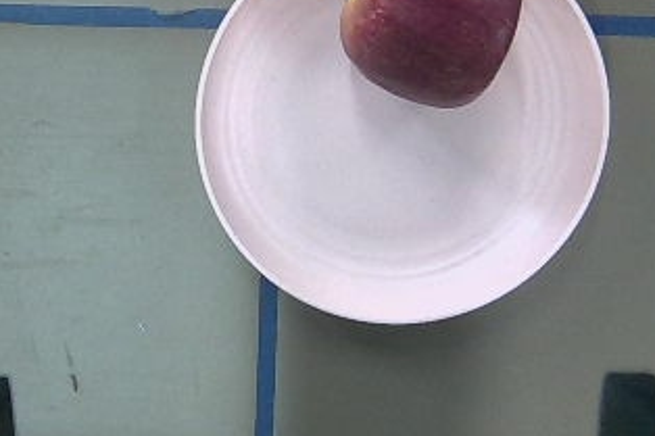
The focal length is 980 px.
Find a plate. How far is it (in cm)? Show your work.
Pixel: (386, 209)
Endpoints: (197, 117), (608, 117)
Span in pixels = 608 - 197 = 411 px
Real span ≈ 19.6 cm
Depth = focal length * real span / span in pixels = 980 * 19.6 / 411 = 46.7 cm
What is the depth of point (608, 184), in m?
0.498
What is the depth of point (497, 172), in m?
0.489
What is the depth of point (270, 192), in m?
0.490
